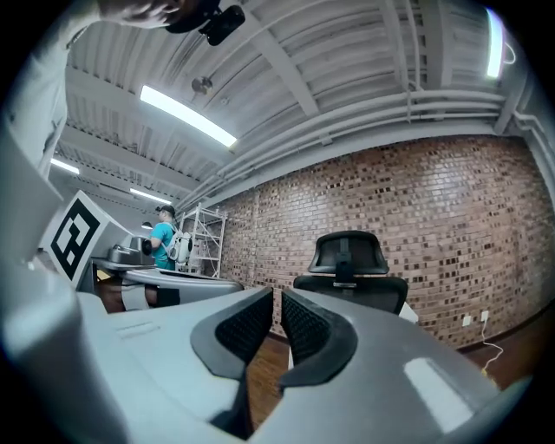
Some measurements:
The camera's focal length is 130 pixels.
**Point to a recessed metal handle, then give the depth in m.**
Recessed metal handle not found

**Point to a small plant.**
Small plant not visible

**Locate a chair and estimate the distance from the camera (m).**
(x=351, y=271), 0.44 metres

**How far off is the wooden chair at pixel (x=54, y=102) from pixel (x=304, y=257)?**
Not in the image

